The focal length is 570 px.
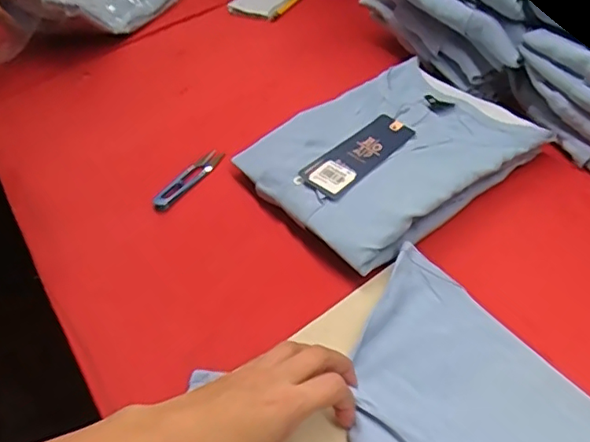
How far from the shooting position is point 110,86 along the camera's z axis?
2.656ft

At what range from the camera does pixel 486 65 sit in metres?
0.62

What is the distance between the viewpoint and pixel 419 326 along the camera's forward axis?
0.45 m

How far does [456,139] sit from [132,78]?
483 mm

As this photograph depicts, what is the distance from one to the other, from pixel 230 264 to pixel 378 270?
159mm

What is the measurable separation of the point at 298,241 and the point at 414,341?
0.493 feet

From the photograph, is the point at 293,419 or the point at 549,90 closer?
the point at 293,419

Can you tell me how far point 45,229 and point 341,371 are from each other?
14.77 inches

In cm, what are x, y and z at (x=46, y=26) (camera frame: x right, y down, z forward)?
(-33.8, -26.5, 77.7)

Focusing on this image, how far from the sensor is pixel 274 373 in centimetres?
38.3

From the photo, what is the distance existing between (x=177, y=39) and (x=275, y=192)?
0.43 meters

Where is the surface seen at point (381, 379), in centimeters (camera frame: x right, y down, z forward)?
(6.5, 11.8, 42.6)

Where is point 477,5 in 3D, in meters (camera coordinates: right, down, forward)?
(0.182, -0.215, 0.571)

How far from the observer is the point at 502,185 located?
1.836ft

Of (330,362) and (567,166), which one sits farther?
(567,166)

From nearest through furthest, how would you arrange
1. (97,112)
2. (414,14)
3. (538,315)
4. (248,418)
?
(248,418), (538,315), (414,14), (97,112)

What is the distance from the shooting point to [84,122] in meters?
0.77

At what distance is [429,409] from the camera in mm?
404

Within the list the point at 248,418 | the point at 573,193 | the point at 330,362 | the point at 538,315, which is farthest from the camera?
the point at 573,193

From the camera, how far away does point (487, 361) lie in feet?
1.39

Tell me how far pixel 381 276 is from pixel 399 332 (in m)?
0.06

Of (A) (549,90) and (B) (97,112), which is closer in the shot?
(A) (549,90)

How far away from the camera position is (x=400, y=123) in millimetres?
576
